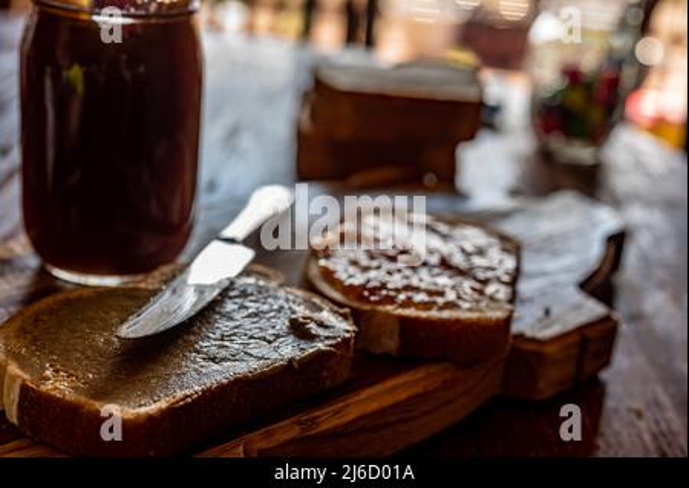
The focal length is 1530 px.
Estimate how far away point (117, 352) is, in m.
0.671
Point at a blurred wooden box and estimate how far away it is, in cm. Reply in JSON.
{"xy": [388, 121], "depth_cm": 111.9}
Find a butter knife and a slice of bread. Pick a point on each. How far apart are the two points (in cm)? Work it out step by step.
Butter knife: at (208, 268), depth ~ 74.6 cm
Slice of bread: at (423, 288), depth ~ 76.6 cm
Gap in the image plane ~ 10.6 cm
Depth gap = 76.6 - 74.6 = 2.0 cm
Distance = sqrt(gap in the image plane**2 + depth gap**2) = sqrt(10.6**2 + 2.0**2) = 10.8 cm
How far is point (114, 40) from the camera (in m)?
0.737
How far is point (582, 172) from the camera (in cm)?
126.8
